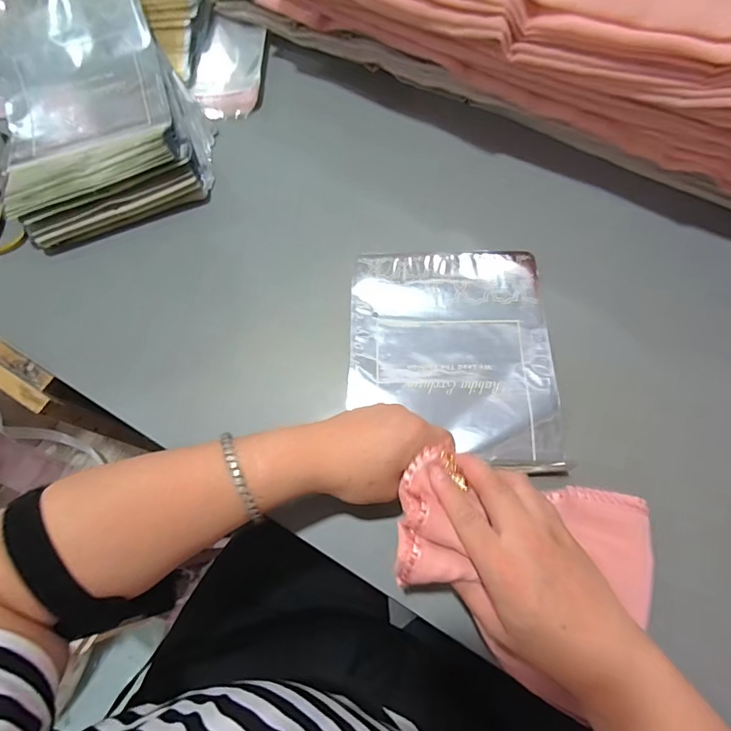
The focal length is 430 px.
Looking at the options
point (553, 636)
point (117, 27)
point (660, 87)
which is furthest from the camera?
point (117, 27)

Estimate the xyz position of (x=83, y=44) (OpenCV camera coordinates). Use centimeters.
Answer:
(-32.2, -36.7, 49.4)

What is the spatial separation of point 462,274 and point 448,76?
230 millimetres

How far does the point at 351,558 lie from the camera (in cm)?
33.9

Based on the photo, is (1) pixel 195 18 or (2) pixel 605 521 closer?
(2) pixel 605 521

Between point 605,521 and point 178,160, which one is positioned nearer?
point 605,521

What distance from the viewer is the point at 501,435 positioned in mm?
363

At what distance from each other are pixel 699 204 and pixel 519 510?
1.298 feet

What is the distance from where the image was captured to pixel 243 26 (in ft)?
1.81

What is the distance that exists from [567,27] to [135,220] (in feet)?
1.42

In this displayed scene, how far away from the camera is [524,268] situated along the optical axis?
1.357 ft

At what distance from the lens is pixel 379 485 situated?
294 mm

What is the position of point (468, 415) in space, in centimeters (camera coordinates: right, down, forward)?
(8.8, 4.3, 37.1)

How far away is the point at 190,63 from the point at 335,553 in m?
0.57

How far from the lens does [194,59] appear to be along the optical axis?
0.52 meters

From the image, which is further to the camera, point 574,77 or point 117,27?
point 117,27

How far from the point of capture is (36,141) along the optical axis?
0.48m

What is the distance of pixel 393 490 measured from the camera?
301 mm

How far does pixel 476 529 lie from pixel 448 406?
12.6 centimetres

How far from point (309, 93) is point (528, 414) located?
0.44m

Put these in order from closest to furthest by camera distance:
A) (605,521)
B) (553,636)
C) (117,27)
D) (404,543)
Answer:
(553,636) → (404,543) → (605,521) → (117,27)

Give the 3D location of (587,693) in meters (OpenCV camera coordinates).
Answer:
(0.120, 0.177, 0.233)

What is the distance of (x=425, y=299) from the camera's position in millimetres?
409
